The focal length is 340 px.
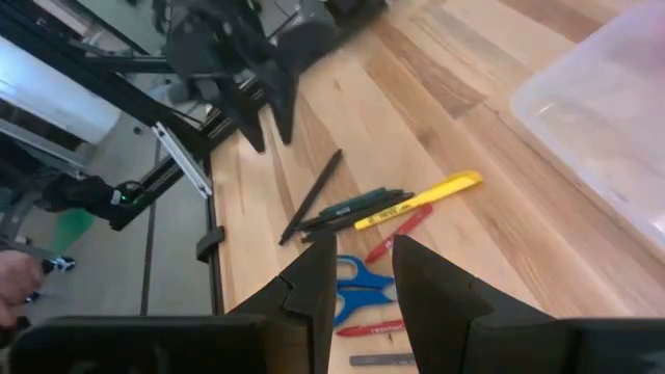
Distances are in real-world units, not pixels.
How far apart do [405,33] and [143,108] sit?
17.01 inches

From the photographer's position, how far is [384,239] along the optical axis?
0.347 meters

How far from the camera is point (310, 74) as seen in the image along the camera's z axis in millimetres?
577

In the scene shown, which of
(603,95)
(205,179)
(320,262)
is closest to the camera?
(320,262)

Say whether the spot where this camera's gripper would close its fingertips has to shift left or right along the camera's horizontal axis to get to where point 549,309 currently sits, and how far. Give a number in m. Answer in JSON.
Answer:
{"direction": "right", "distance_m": 0.149}

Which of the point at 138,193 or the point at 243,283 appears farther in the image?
the point at 138,193

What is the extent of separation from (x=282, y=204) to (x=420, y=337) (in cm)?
39.4

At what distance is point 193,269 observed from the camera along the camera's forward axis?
1.891 m

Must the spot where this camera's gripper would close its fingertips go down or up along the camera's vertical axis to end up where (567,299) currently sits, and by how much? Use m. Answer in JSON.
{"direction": "down", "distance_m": 0.062}

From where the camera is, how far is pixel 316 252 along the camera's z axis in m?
0.090

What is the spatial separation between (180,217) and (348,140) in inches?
81.98

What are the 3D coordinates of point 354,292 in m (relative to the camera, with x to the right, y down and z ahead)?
(0.022, 0.102, 0.333)

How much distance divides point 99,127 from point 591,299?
463.4 cm

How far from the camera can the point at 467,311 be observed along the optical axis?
6.1cm

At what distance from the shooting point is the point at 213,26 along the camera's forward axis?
270 millimetres

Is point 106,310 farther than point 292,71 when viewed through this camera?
Yes

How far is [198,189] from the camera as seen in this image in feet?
1.929

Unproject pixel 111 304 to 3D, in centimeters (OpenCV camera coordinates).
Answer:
(-148.1, 77.5, 224.7)

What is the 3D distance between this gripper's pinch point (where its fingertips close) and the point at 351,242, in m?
0.267

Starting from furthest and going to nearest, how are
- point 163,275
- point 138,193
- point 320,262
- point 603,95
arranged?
point 163,275 → point 138,193 → point 603,95 → point 320,262

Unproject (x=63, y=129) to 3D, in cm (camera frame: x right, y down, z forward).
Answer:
(-292.9, -65.3, 365.1)

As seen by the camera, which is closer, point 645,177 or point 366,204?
point 645,177

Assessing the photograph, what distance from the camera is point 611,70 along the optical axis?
0.295 meters

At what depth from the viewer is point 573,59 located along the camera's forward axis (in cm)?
28.9

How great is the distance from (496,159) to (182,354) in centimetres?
33.7

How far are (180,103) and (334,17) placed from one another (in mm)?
325

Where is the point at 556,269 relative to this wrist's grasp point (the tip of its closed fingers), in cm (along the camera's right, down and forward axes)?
(16.0, 4.3, 14.7)
